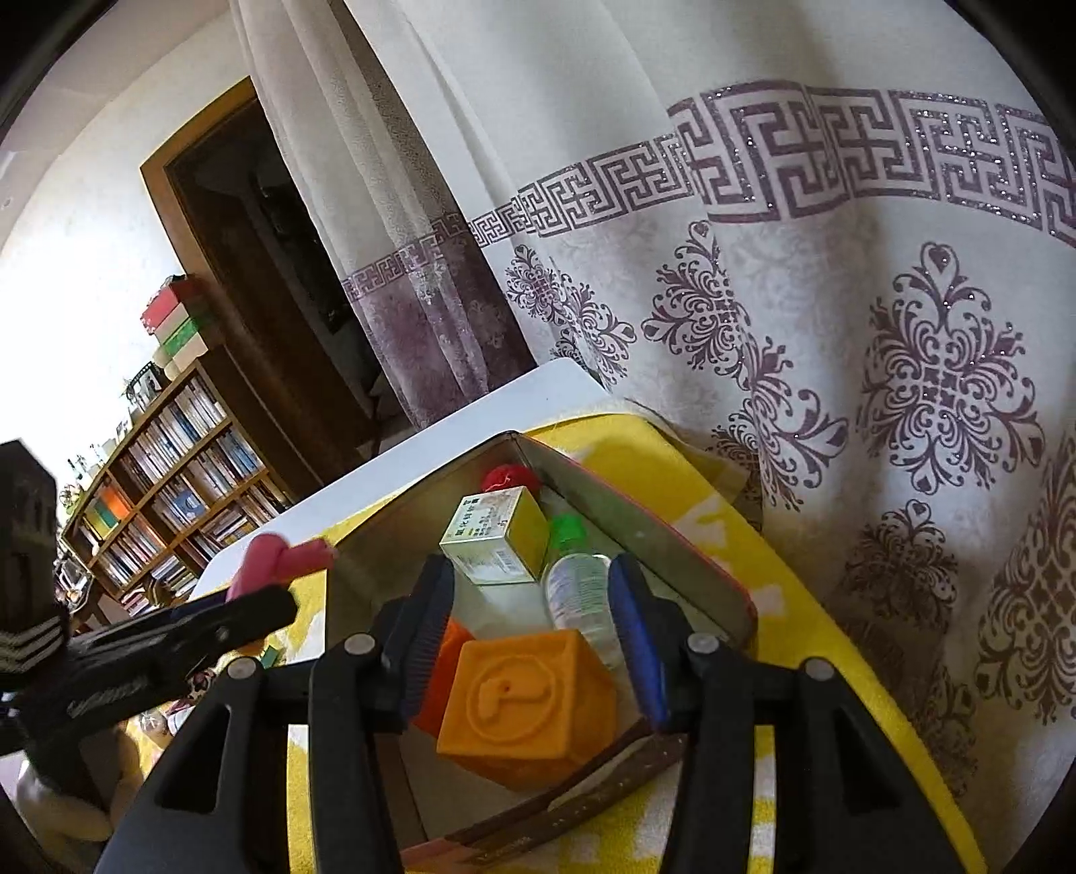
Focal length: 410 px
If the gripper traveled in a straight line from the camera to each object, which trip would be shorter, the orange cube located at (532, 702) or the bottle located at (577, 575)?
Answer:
The orange cube.
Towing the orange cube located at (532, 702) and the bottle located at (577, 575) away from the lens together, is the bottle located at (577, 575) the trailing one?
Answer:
No.
